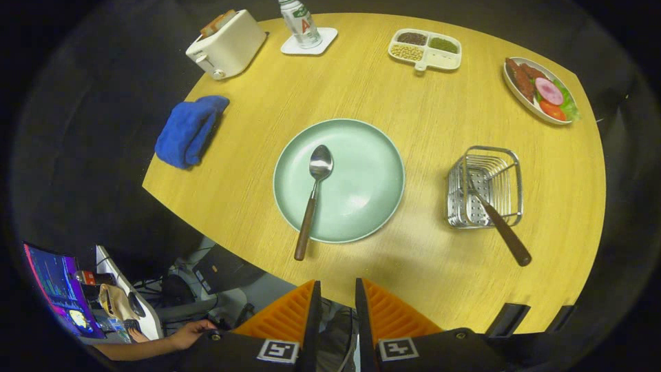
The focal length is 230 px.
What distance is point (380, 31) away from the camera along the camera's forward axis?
454mm

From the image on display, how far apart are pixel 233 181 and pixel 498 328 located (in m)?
0.580

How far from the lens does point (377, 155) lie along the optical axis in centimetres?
35.2

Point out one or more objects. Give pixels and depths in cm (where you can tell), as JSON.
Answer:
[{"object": "spoon", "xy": [312, 197], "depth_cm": 34.2}, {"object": "blue cloth", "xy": [190, 131], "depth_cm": 41.3}, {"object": "white coaster", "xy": [326, 38], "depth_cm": 47.4}, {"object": "screen", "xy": [60, 288]}, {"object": "white toaster", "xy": [228, 44], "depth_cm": 41.4}, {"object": "divided snack tray", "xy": [425, 49], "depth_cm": 38.0}]

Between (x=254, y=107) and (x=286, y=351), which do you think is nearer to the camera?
(x=286, y=351)

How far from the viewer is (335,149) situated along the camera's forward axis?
37.5 cm

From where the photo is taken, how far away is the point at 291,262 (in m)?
0.351

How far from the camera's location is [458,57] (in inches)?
14.15

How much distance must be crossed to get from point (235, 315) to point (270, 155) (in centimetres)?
144.3

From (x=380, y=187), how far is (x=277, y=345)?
0.982ft

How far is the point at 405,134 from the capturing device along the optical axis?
0.359 meters

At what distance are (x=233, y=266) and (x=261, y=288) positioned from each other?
51.5 centimetres

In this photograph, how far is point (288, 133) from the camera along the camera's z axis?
0.420m

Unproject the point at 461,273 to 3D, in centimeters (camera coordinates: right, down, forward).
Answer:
(19.3, 14.6, 26.9)

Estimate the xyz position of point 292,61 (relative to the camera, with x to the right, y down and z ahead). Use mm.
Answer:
(-98, -362, 486)

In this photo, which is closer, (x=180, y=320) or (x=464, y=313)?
(x=464, y=313)

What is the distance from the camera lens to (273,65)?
0.500 meters

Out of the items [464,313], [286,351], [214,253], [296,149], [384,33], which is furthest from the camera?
[214,253]
